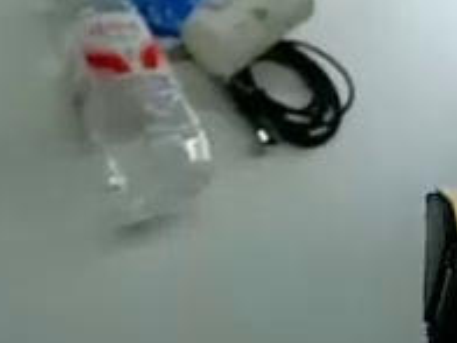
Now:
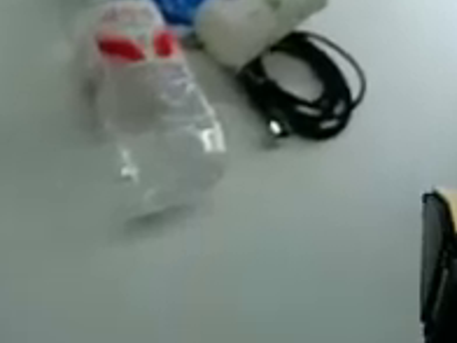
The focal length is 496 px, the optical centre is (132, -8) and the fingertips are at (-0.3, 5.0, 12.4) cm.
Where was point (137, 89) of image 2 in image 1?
[123, 100]
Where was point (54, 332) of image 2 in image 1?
[46, 337]
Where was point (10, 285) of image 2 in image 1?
[2, 292]
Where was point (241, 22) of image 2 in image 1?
[228, 33]
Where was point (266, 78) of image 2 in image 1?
[255, 87]
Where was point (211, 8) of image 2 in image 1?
[198, 19]
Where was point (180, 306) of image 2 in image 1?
[169, 312]
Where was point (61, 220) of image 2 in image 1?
[51, 229]
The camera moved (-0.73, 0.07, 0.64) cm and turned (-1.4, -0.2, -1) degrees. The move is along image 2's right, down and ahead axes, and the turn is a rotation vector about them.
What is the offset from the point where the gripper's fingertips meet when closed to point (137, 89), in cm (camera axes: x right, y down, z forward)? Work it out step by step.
Same point in image 1: (123, 100)
Lens distortion: small
Without the rotation = (123, 100) rotated by (1.4, 0.2, 1) degrees = (123, 87)
Shift in x = 123 - 137 = -14 px
Pixels from centre = 123 - 132 = -9 px
Depth = (focal length * move right - pixels from centre * move ahead) / shift = (496 * (-0.73) - (-9) * 0.64) / (-14) = (-362.08 - (-5.76)) / (-14) = -356.32 / (-14) = 25.5 cm
Right of the camera = (x - centre x) * depth / focal length = (137 - 132) * 25.5 / 496 = 0.3 cm
Down from the camera = (y - centre y) * depth / focal length = (89 - (-8)) * 25.5 / 496 = 5.0 cm
From the fingertips = (right, down, depth) - fingertips = (0.3, 5.0, 25.5) - (-0.3, 5.0, 12.4) = (0.6, 0.0, 13.1) cm
Is that point where the fingertips would close? no
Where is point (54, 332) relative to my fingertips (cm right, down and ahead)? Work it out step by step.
Same point in image 1: (46, 337)
Lens distortion: too large to triangulate
Depth by eye: about 18.4 cm
Right of the camera: about -3.5 cm
Down from the camera: about 15.4 cm
From the fingertips = (right, down, depth) - fingertips = (-3.5, 15.4, 18.4) - (-0.3, 5.0, 12.4) = (-3.2, 10.4, 6.0) cm
Is that point where the fingertips would close? no
